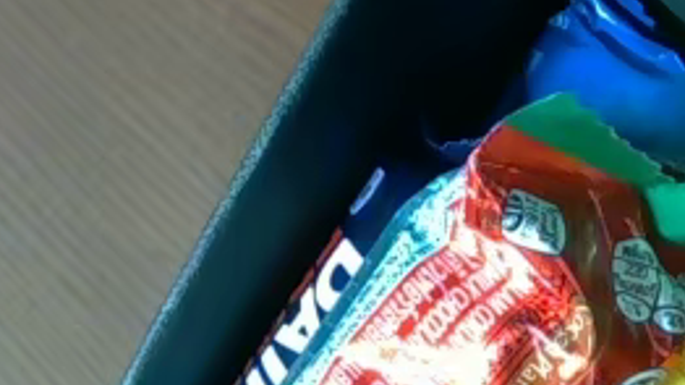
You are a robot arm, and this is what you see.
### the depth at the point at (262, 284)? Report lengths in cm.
11.8

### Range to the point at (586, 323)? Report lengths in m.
0.075

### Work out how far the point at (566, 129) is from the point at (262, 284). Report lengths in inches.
2.0

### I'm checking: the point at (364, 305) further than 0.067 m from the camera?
Yes

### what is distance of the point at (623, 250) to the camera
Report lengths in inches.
3.1

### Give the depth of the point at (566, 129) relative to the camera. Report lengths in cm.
8.3

